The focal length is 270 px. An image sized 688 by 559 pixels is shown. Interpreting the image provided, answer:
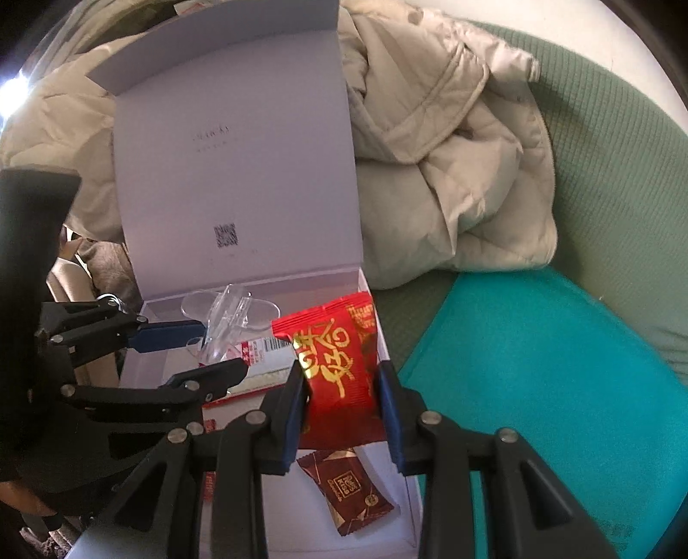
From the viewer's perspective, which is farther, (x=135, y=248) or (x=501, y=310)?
(x=501, y=310)

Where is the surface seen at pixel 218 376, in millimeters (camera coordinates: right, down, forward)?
(-65, 43, 126)

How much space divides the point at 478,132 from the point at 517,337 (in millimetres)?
218

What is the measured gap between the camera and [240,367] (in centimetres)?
14.3

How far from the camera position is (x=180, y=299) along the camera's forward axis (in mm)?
215

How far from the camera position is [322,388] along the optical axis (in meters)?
0.10

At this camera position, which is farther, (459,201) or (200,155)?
(459,201)

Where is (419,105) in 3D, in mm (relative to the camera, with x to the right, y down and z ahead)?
(81, -197, 213)

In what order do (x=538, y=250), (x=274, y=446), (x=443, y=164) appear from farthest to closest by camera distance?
(x=538, y=250)
(x=443, y=164)
(x=274, y=446)

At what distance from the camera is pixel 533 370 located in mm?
199

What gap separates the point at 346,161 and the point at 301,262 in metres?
0.09

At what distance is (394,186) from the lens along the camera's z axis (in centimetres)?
21.8

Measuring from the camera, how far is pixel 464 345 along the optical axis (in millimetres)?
224

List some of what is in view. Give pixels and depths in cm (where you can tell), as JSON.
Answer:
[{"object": "ribbed green sofa", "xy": [602, 194]}, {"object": "clear holder", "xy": [226, 320]}, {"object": "quilted beige jacket", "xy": [452, 172], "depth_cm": 21.4}, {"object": "smooth teal cushion", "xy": [538, 366], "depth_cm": 20.1}, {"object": "brown candy wrapper", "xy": [351, 490], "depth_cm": 14.4}, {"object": "red snack bag", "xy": [340, 370], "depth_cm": 10.3}]

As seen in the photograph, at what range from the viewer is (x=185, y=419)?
89mm

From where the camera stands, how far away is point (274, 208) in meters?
0.20

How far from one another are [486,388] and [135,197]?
0.35m
